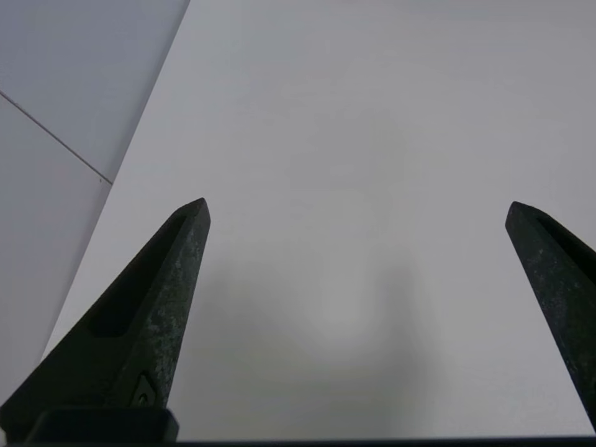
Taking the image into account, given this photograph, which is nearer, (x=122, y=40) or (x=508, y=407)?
(x=508, y=407)

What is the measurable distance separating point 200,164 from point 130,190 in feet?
0.201

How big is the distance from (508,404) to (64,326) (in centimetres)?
27.1

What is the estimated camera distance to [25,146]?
10.97 inches

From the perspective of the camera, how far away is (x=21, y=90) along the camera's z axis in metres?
0.277

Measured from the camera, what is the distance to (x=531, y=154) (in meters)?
0.230

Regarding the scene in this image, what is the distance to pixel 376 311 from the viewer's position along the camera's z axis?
21.3 centimetres

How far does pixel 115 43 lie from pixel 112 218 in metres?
0.158

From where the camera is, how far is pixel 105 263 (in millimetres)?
294

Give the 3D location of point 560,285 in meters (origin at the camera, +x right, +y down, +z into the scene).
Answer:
(0.063, 0.015, 0.091)

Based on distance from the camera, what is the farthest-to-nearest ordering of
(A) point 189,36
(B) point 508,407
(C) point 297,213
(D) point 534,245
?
1. (A) point 189,36
2. (C) point 297,213
3. (B) point 508,407
4. (D) point 534,245

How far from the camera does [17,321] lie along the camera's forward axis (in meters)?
0.263

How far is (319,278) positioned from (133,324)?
6.42 inches

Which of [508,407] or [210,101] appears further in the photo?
[210,101]

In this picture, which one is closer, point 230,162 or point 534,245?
point 534,245

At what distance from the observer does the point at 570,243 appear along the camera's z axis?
0.307 ft

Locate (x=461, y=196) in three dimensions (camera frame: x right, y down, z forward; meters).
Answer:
(0.098, -0.016, 0.231)

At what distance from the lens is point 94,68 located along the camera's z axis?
33.4cm

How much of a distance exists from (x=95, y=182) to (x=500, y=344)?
1.014 ft

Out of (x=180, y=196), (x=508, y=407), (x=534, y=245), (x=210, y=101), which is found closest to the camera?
(x=534, y=245)

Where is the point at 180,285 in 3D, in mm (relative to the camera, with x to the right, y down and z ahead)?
(-28, 15, 98)

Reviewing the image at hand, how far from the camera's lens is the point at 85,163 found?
1.067 feet

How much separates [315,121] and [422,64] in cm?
9.3
